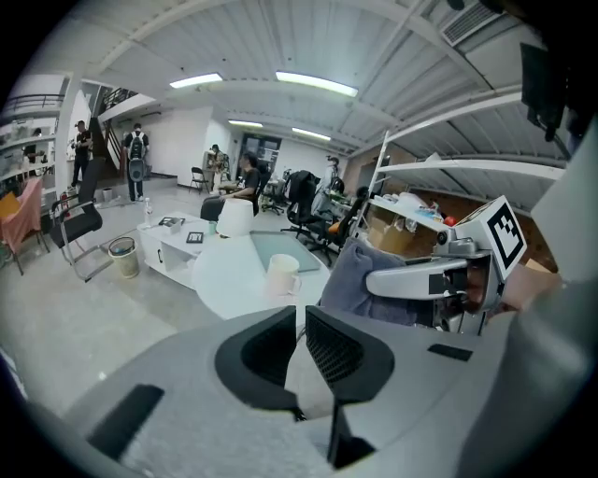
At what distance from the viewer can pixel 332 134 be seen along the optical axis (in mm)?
3899

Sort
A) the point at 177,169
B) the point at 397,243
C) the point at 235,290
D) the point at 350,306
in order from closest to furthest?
the point at 350,306, the point at 235,290, the point at 397,243, the point at 177,169

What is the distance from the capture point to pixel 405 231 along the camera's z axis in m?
1.119

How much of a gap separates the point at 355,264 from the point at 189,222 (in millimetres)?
1393

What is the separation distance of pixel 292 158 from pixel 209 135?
2.835m

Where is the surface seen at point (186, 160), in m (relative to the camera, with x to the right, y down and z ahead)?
(-3.410, -2.383, 3.307)

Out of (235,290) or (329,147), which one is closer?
(235,290)

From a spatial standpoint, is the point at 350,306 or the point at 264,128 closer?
the point at 350,306

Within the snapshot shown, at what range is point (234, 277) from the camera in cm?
39.9

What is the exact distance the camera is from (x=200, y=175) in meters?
3.580

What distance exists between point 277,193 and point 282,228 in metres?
1.204

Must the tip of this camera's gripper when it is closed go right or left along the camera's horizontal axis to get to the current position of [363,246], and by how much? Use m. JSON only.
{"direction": "right", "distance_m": 0.062}

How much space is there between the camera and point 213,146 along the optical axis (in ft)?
11.839

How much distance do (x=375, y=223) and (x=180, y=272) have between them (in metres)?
1.819

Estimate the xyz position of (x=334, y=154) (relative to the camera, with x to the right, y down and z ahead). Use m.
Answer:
(1.291, -2.964, 4.490)

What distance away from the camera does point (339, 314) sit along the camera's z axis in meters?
0.094

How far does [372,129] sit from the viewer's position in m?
2.878

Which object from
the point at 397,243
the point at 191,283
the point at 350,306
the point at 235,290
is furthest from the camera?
the point at 397,243

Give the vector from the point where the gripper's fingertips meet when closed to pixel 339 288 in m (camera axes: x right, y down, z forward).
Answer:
(0.037, 0.002, 0.035)

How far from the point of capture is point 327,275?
1.750 feet

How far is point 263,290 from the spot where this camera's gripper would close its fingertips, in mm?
316

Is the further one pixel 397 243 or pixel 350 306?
pixel 397 243

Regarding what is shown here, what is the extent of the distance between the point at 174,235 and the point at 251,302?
937mm

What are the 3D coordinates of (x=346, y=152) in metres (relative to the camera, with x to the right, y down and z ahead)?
(1.700, -3.055, 4.449)

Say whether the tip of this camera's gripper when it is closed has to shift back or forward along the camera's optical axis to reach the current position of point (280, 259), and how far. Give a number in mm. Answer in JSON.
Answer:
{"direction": "forward", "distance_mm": 292}

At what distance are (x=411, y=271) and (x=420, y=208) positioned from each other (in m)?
1.218

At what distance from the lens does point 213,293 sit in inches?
12.72
